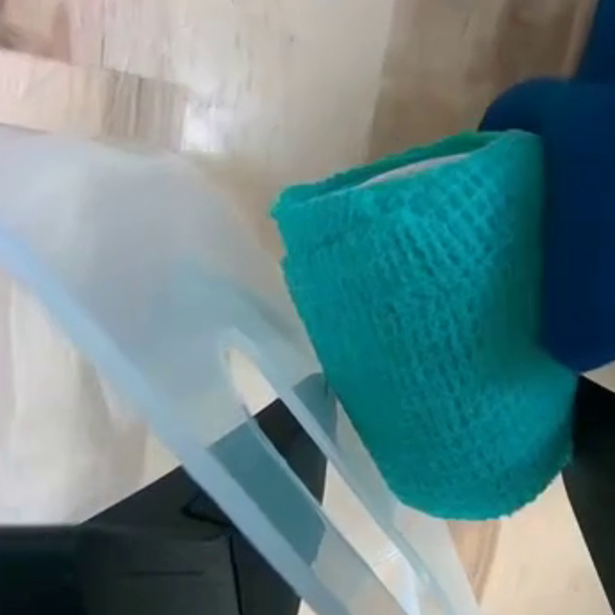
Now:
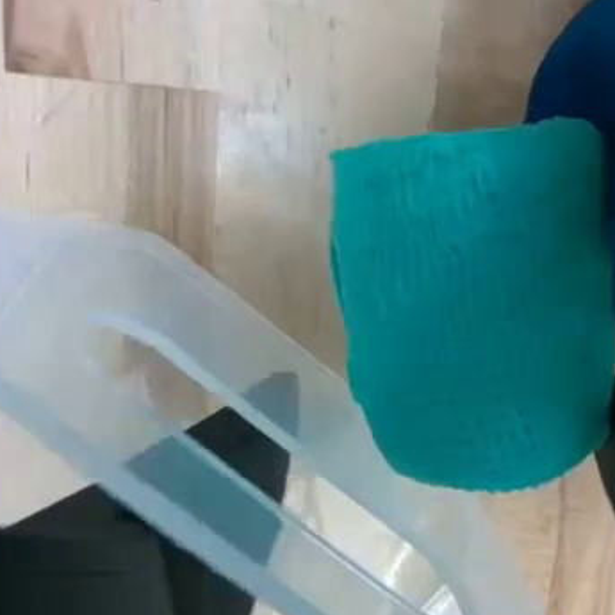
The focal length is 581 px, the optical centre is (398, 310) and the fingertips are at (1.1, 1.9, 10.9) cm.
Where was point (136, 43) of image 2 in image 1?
[116, 35]
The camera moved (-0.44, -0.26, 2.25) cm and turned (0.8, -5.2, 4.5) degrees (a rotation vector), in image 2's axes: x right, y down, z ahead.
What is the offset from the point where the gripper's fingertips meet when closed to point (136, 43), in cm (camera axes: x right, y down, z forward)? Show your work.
In image 1: (116, 35)
Lens distortion: small
With the camera's turn undone = (116, 35) rotated by (-0.8, 5.2, -4.5) degrees = (161, 75)
Parallax in y = 75 - 43 = 32 px
Pixels from centre = 75 - 310 = -235 px
Depth = (focal length · move down - pixels from centre · move ahead) / parallax = (581 · (-0.26) - (-235) · 2.25) / 32 = (-151.06 - (-528.75)) / 32 = 377.69 / 32 = 11.8 cm
Right of the camera = (x - centre x) · depth / focal length = (136 - 398) · 11.8 / 581 = -5.3 cm
Down from the camera = (y - centre y) · depth / focal length = (43 - 310) · 11.8 / 581 = -5.4 cm
Offset = (right, down, depth) - fingertips = (-5.3, -5.4, 11.8) - (1.1, 1.9, 10.9) = (-6.4, -7.3, 0.9) cm
Between the fingers? no
